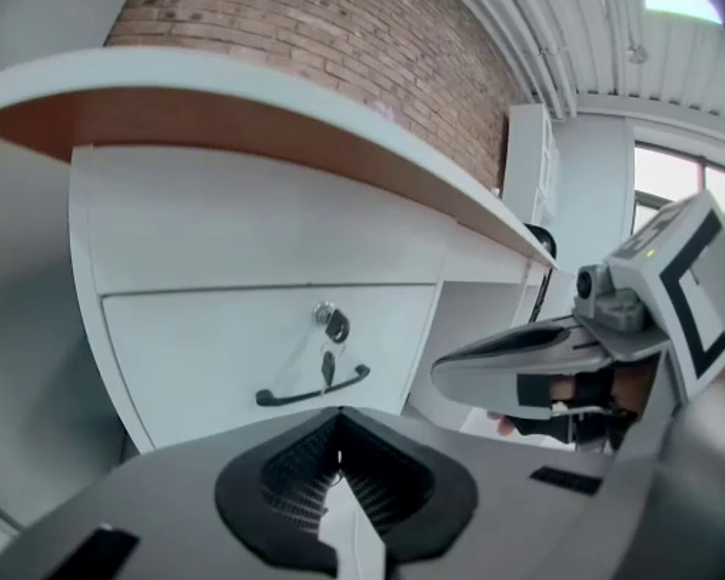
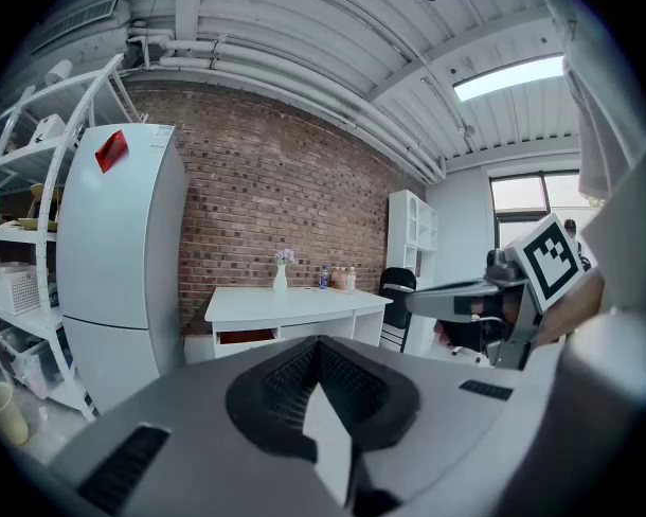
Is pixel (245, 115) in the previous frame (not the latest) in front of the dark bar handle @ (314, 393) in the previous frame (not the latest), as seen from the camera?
yes
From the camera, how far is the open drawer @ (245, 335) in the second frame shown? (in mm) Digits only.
744
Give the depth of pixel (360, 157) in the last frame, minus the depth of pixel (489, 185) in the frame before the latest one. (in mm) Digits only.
351
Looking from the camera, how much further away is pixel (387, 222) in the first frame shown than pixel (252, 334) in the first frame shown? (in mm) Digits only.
44
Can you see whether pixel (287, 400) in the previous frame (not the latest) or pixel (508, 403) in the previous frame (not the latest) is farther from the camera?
pixel (287, 400) in the previous frame (not the latest)
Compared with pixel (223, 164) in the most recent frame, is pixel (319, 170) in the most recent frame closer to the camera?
no
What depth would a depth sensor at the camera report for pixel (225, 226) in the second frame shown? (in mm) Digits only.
1062
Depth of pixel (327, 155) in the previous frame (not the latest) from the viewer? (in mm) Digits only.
106
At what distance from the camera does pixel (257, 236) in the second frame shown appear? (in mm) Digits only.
1197
